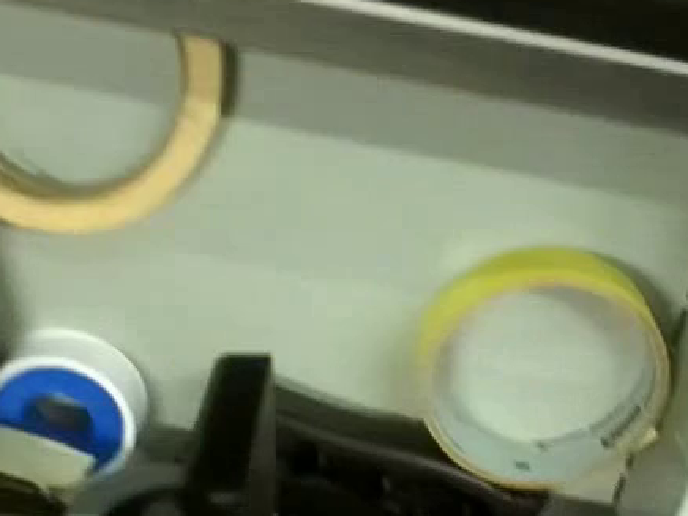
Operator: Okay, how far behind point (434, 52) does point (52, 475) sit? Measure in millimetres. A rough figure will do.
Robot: 89 mm.
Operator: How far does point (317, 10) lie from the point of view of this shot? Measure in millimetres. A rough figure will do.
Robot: 316 mm.
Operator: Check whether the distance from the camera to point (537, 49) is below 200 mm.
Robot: No.
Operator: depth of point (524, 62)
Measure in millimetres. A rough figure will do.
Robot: 317 mm.
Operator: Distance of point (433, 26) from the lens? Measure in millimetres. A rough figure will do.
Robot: 315 mm.
